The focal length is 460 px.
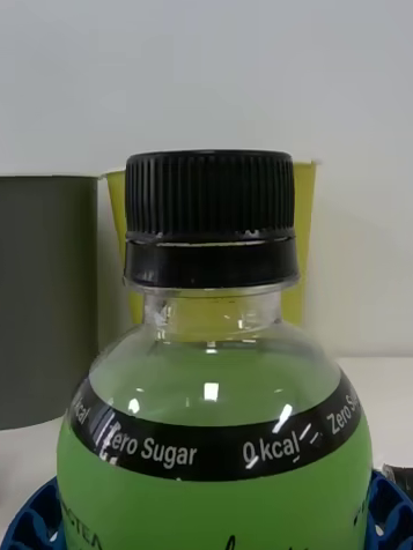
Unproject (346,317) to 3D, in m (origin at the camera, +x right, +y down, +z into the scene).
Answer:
(0.173, 0.052, 0.554)

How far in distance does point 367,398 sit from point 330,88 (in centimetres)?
33.3

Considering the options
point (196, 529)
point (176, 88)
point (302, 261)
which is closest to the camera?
point (196, 529)

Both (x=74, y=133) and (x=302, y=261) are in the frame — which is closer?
(x=302, y=261)

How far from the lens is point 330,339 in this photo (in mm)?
563

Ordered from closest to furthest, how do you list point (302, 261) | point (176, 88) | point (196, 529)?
1. point (196, 529)
2. point (302, 261)
3. point (176, 88)

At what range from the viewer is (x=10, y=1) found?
50.7cm

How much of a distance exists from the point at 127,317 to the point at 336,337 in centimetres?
26.0

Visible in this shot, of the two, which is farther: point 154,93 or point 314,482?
point 154,93

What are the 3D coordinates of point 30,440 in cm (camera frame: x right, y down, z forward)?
(-15.6, 14.7, 39.4)

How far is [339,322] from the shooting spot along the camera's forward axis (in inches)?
21.91

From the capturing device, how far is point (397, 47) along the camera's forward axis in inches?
19.21

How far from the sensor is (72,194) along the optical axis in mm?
412

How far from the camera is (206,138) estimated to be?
20.52 inches

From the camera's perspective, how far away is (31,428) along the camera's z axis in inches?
16.47

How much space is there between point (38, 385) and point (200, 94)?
350 mm

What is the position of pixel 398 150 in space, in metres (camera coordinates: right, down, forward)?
(0.214, -0.138, 0.508)

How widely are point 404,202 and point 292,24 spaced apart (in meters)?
0.228

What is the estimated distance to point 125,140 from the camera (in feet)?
1.730

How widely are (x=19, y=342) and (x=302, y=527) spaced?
0.368 meters

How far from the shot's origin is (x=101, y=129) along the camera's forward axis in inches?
20.74

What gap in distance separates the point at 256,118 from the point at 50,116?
0.232 m
